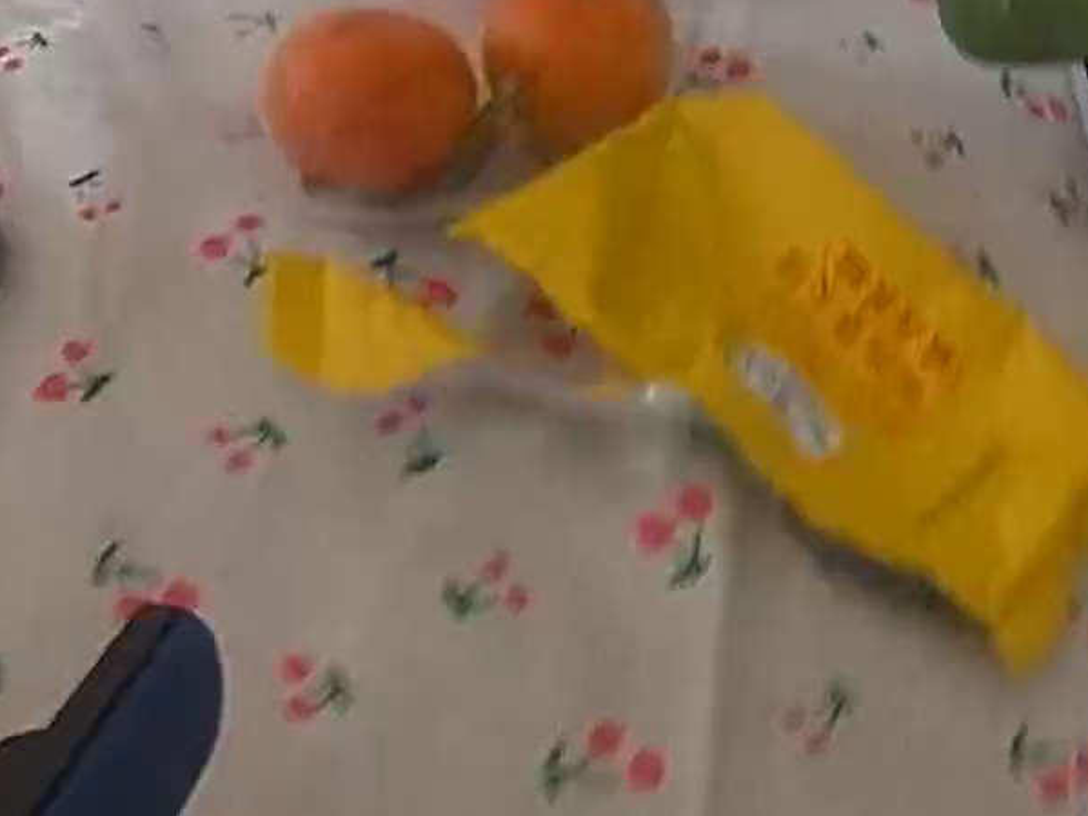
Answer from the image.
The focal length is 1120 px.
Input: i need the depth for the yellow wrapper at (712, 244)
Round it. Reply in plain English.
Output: About 19 cm.
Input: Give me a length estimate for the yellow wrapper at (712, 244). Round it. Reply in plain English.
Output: Roughly 11 cm.
